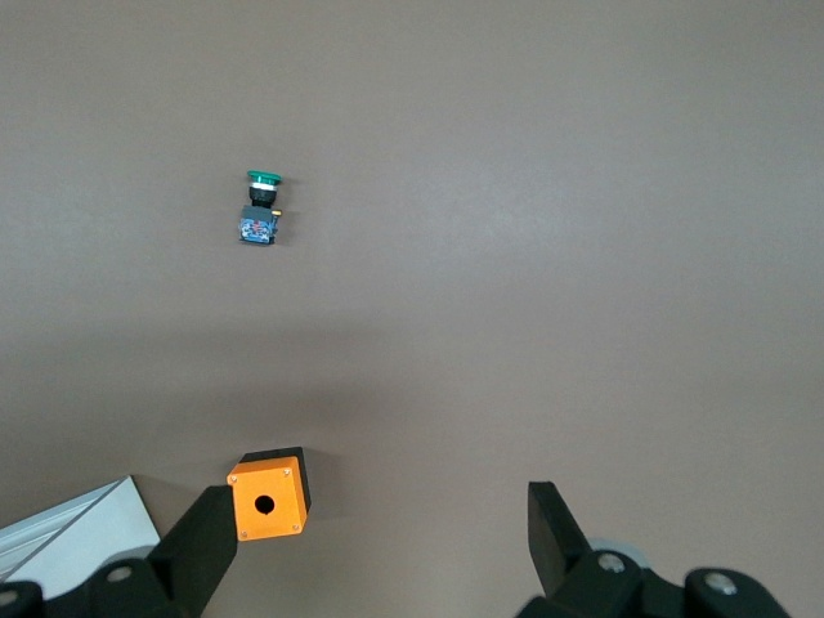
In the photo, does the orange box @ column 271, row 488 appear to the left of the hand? Yes.
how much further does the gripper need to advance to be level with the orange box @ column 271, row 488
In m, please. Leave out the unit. 0.364
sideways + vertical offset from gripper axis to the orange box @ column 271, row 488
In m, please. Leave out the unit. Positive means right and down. -0.144, 0.178
